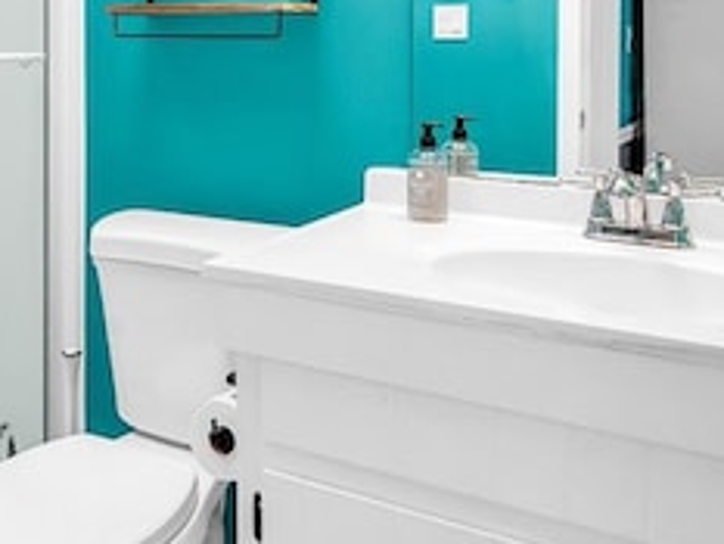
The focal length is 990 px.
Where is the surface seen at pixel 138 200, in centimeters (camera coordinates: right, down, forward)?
(-49, -16, 212)

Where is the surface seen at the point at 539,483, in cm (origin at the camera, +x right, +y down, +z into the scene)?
(19, 24, 123)

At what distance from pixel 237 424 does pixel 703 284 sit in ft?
2.18

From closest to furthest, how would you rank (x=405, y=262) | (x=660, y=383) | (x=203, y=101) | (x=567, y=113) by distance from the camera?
(x=660, y=383), (x=405, y=262), (x=567, y=113), (x=203, y=101)

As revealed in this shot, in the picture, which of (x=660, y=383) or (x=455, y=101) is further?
(x=455, y=101)

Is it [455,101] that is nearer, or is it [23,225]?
[455,101]

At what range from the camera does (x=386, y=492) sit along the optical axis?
1.32 meters

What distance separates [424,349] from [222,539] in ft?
3.37

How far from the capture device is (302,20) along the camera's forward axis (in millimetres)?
1882

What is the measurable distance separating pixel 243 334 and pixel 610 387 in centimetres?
46

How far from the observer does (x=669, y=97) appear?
162 cm

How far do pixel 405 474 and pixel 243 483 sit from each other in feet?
0.85

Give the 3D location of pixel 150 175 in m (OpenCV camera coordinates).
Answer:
(-0.46, -0.21, 2.09)

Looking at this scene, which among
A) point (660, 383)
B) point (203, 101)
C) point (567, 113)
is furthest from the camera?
point (203, 101)

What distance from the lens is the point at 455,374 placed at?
1.22 metres

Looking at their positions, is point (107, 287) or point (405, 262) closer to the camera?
point (405, 262)

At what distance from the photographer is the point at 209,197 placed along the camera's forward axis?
2.02 metres

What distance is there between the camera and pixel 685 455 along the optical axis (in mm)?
1156

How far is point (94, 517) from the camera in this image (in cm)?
157

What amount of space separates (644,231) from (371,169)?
0.50 metres

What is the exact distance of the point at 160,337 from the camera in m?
1.87

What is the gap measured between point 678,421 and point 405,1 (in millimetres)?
954

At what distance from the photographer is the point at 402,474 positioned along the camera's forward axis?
51.0 inches
